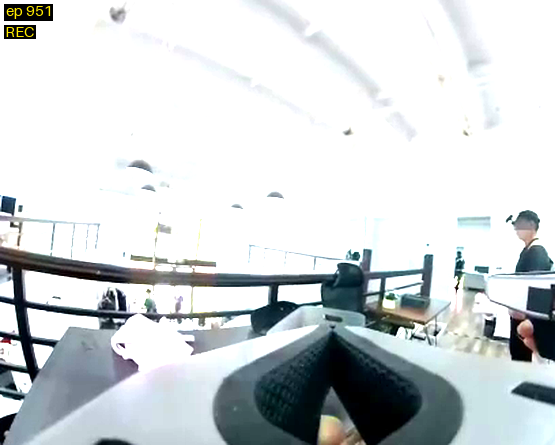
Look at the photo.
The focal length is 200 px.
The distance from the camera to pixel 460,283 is 3.69 meters.
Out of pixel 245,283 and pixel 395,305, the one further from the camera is pixel 395,305.
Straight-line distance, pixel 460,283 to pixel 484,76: 4.65 meters.
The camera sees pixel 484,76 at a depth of 1.34 meters.
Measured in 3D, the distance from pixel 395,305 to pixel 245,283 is 1.30 meters.
